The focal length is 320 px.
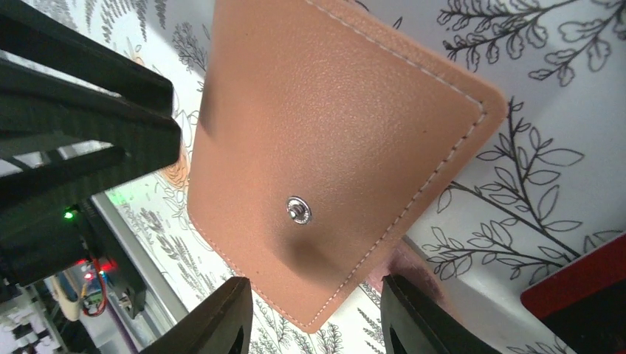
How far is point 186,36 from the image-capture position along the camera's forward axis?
12.3cm

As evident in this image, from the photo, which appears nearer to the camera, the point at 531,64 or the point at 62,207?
the point at 531,64

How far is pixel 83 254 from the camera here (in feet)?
0.96

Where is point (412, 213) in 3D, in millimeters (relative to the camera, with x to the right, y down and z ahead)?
(22, 8, 72)

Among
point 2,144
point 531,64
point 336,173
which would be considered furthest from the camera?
point 2,144

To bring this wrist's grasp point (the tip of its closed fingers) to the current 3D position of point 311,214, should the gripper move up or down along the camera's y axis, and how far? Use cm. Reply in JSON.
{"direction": "up", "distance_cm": 2.4}

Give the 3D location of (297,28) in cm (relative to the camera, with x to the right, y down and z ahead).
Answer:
(-0.4, -3.4, 7.0)

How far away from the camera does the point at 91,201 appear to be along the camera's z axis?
297 millimetres

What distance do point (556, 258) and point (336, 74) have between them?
61 millimetres

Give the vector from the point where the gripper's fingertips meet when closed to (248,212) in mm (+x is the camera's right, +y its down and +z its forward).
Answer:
(-24, -23, 11)

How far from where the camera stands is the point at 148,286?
0.27 m

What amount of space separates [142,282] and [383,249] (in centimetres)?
25.9

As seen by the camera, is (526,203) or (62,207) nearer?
(526,203)

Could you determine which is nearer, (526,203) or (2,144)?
(526,203)

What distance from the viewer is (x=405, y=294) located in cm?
7.8

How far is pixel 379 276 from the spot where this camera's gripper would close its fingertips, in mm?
19

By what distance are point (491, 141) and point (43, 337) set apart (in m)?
3.72

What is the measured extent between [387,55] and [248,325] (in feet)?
0.26

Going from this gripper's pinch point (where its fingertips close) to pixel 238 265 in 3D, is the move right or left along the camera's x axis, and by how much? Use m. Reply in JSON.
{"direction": "left", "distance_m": 0.031}

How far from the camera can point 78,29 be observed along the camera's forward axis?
18.9 centimetres

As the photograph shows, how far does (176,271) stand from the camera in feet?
0.72

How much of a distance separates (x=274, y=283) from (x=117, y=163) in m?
0.06

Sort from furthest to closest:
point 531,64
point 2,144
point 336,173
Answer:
point 2,144 > point 336,173 > point 531,64

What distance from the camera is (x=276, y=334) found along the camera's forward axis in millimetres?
156

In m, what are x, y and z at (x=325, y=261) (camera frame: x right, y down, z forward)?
(0.003, 0.024, 0.094)

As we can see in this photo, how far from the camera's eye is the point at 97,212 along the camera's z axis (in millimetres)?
291

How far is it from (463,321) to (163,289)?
0.24m
